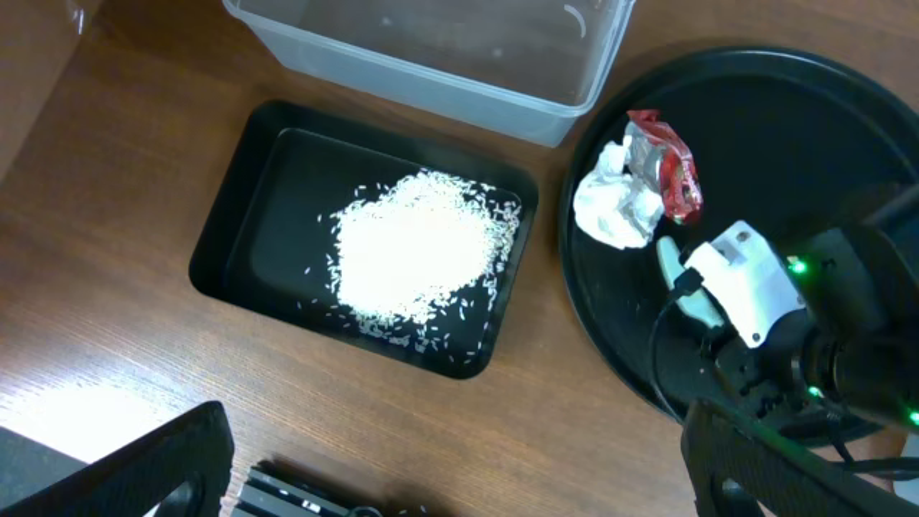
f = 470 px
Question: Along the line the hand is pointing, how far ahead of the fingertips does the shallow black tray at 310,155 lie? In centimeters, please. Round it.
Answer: Something like 38 cm.

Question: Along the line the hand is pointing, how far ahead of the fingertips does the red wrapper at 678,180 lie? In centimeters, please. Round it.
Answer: Something like 31 cm.

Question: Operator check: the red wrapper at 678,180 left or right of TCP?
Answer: Confirmed: right.

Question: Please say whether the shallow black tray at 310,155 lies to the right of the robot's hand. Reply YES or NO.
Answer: NO.

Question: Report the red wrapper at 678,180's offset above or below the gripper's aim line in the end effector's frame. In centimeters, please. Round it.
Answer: The up/down offset of the red wrapper at 678,180 from the tool axis, in gripper coordinates, is 4 cm down.

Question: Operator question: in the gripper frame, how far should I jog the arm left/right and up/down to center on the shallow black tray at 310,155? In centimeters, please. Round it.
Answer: Move the gripper 14 cm to the left and 4 cm down.

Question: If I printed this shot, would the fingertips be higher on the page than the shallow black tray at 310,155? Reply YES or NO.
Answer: NO.

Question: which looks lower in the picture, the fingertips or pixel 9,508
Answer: Pixel 9,508 is lower in the picture.

